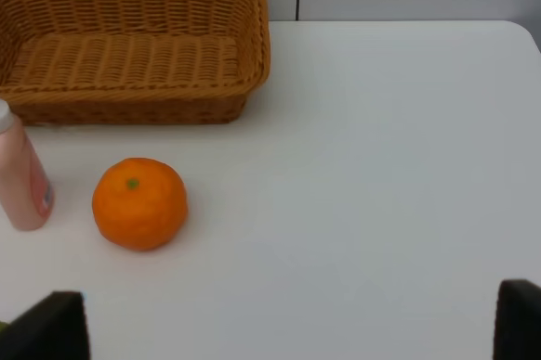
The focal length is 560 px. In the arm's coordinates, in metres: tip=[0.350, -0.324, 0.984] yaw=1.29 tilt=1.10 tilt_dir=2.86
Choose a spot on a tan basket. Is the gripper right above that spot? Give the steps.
Tan basket: at (125, 108)
Spot straight below the gripper: below the image
Error right in the image ≈ -0.138 m
Error up in the image ≈ 0.321 m
Image right, in the arm's axes = (cos(yaw), sin(yaw)) = (cos(1.29), sin(1.29)) = (0.277, 0.961)
Image up, in the arm's axes = (-sin(yaw), cos(yaw)) = (-0.961, 0.277)
Move = error right × image right + error up × image up = -0.138 × (0.277, 0.961) + 0.321 × (-0.961, 0.277) = (-0.347, -0.044) m
Target = tip + move = (0.350, -0.324) + (-0.347, -0.044) = (0.003, -0.368) m
Length of the move = √((-0.347)² + (-0.044)²) = 0.350 m
Lined up (within 0.02 m)? 0.350 ≥ 0.02, so no
